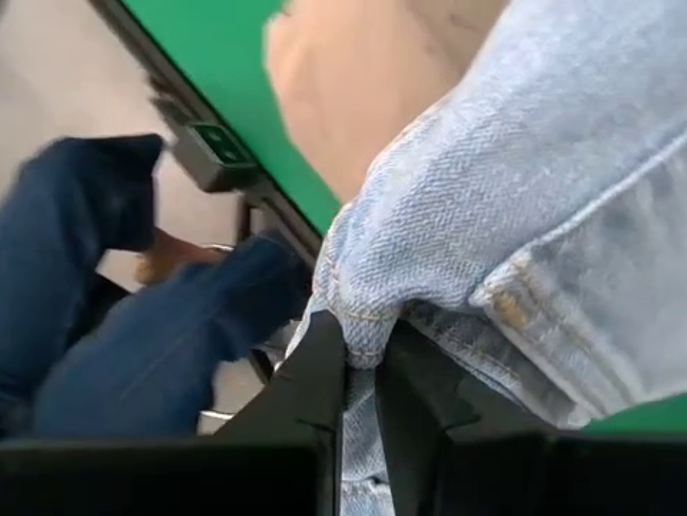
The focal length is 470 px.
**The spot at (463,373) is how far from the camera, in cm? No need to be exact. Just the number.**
7

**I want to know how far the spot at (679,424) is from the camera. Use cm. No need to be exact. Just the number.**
31

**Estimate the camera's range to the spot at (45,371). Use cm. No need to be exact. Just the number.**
63

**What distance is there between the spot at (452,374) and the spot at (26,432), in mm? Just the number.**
710

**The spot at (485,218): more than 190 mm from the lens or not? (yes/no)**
no

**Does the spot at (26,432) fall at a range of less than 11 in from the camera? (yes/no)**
no

